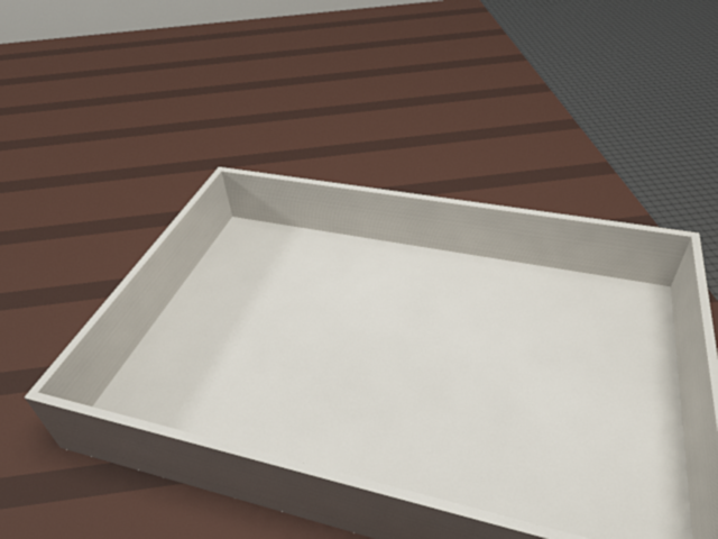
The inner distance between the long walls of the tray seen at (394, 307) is 148 mm.
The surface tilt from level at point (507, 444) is 0 deg.
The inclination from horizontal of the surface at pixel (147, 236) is 0 deg.
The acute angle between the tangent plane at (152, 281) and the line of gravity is 0 deg.
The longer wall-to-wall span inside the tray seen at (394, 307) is 230 mm.
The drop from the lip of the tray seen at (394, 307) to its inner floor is 31 mm.
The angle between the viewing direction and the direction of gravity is 47 deg.
